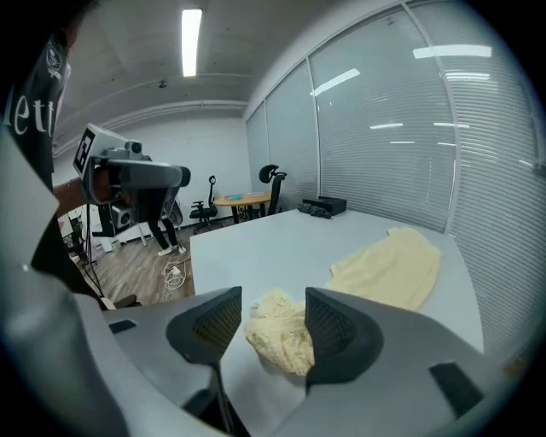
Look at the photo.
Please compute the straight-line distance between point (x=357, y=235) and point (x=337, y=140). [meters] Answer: approximately 0.86 m
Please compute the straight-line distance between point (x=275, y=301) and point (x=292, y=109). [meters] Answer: approximately 1.80 m
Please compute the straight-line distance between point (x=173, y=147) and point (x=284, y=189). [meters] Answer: approximately 2.53 m
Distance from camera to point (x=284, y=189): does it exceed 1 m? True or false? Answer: true
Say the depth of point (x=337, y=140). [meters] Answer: approximately 0.91 m
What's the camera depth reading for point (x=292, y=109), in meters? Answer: approximately 1.23 m
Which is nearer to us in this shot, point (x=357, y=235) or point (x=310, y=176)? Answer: point (x=357, y=235)
